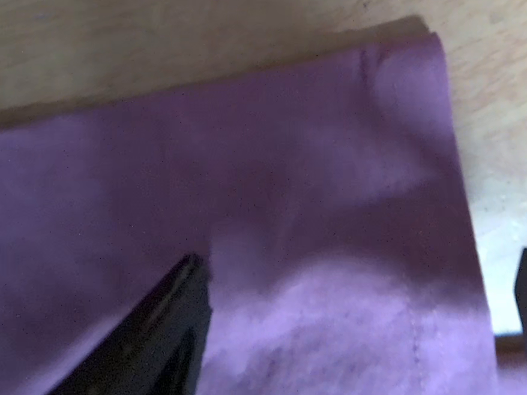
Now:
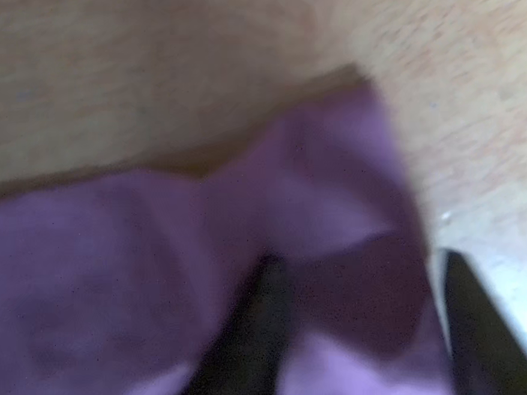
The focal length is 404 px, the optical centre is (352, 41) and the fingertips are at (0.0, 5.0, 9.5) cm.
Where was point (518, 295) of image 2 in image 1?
[507, 206]
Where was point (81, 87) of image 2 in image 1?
[93, 9]
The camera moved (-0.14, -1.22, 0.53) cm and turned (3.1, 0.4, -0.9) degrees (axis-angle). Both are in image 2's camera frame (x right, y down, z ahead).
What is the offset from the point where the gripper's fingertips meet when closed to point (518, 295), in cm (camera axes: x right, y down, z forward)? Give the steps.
In image 1: (507, 206)
Lens distortion: small
With the camera's turn undone = (507, 206) rotated by (-3.1, -0.4, 0.9) degrees = (505, 234)
Disparity in y = 234 − 295 = -61 px
Pixels from centre = 234 − 41 = 193 px
Depth = (focal length × move down − pixels from centre × move ahead) / disparity = (404 × (-1.22) − 193 × 0.53) / (-61) = (-492.88 − 102.29) / (-61) = -595.17 / (-61) = 9.8 cm
Right of the camera ≈ 4.0 cm
Down from the camera ≈ 5.8 cm
Offset = (right, down, depth) − fingertips = (4.0, 5.8, 9.8) − (0.0, 5.0, 9.5) = (4.0, 0.8, 0.3) cm
If I closed now, would that point be between the fingertips? maybe
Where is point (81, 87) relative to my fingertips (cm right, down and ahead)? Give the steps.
In image 1: (93, 9)
Lens distortion: small
With the camera's turn undone = (93, 9) rotated by (-3.1, -0.4, 0.9) degrees = (90, 27)
Disparity in y = 27 − 87 = -60 px
Pixels from centre = 27 − 41 = -14 px
Depth = (focal length × move down − pixels from centre × move ahead) / disparity = (404 × (-1.22) − (-14) × 0.53) / (-60) = (-492.88 − (-7.42)) / (-60) = -485.46 / (-60) = 8.1 cm
Right of the camera = (x − centre x) × depth / focal length = (81 − 352) × 8.1 / 404 = -5.4 cm
Down from the camera = (y − centre y) × depth / focal length = (87 − 41) × 8.1 / 404 = 0.9 cm
Offset = (right, down, depth) − fingertips = (-5.4, 0.9, 8.1) − (0.0, 5.0, 9.5) = (-5.4, -4.1, -1.4) cm
If I closed now, would that point be between the fingertips? no
